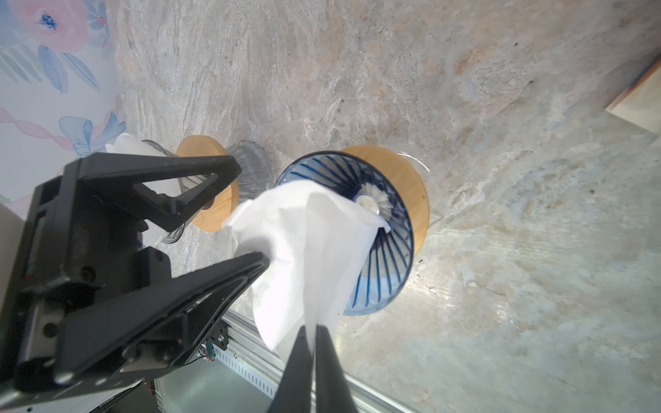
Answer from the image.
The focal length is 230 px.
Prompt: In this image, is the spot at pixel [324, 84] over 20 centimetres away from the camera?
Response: yes

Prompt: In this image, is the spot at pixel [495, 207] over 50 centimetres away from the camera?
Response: no

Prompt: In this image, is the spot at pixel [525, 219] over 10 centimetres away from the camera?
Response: yes

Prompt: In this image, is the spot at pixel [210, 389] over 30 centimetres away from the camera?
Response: yes

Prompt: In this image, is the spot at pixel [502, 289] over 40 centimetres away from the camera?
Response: no

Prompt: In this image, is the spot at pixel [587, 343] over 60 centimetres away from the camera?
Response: no

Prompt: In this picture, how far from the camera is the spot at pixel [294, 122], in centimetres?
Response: Depth: 33.8 centimetres.

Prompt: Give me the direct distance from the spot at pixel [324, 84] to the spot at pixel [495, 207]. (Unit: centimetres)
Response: roughly 23.9 centimetres

